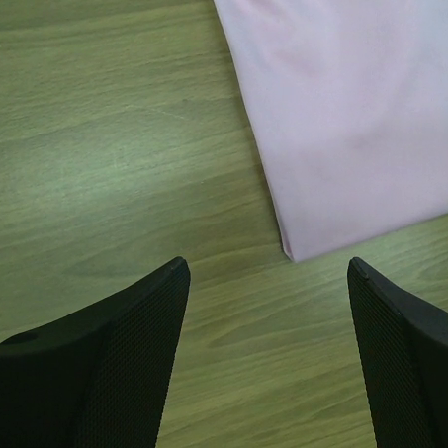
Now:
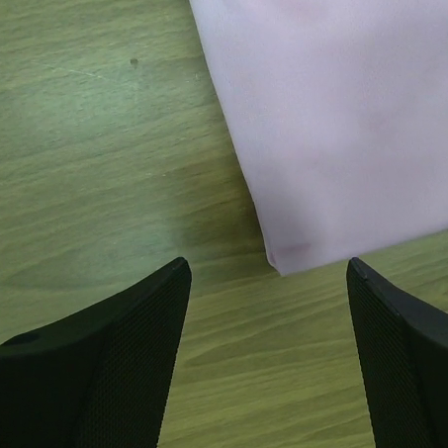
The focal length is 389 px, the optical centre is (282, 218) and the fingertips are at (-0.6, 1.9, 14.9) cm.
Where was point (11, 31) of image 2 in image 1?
[100, 80]
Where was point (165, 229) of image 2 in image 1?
[200, 225]
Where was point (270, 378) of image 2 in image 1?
[281, 357]
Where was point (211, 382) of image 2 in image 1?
[232, 361]
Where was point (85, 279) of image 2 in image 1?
[133, 267]
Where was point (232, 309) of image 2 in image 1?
[252, 292]
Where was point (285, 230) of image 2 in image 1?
[298, 223]
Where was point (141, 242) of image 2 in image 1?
[181, 236]
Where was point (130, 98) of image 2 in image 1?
[180, 126]
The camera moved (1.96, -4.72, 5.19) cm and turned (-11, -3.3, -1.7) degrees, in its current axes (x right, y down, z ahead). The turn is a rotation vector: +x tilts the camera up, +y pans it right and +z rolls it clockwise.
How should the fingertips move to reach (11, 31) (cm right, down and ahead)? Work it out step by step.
Same point in image 1: (100, 80)
Lens distortion: small
Corrected for the turn = (100, 80) rotated by (11, 3.3, 1.7) degrees = (117, -12)
Disparity in x = 117 - 11 = 106 px
Pixels from centre = 117 - 282 = -165 px
Depth = (focal length * move right - pixels from centre * move ahead) / disparity = (389 * 1.96 - (-165) * 5.19) / 106 = (762.44 - (-856.35)) / 106 = 1618.79 / 106 = 15.3 cm
Right of the camera: about -10.8 cm
Down from the camera: about -7.5 cm
Offset = (right, down, depth) - fingertips = (-10.8, -7.5, 15.3) - (-0.6, 1.9, 14.9) = (-10.2, -9.4, 0.4) cm
Would the fingertips close on that exact spot? no
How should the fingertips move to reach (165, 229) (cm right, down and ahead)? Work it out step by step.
Same point in image 1: (200, 225)
Lens distortion: small
Corrected for the turn = (200, 225) rotated by (11, 3.3, 1.7) degrees = (223, 148)
Disparity in y = 148 - 229 = -81 px
Pixels from centre = 148 - 218 = -70 px
Depth = (focal length * move down - pixels from centre * move ahead) / disparity = (389 * (-4.72) - (-70) * 5.19) / (-81) = (-1836.08 - (-363.3)) / (-81) = -1472.78 / (-81) = 18.2 cm
Right of the camera = (x - centre x) * depth / focal length = (165 - 282) * 18.2 / 389 = -5.5 cm
Down from the camera = (y - centre y) * depth / focal length = (229 - 218) * 18.2 / 389 = 0.5 cm
Offset = (right, down, depth) - fingertips = (-5.5, 0.5, 18.2) - (-0.6, 1.9, 14.9) = (-4.9, -1.4, 3.3) cm
Would the fingertips close on that exact spot? no
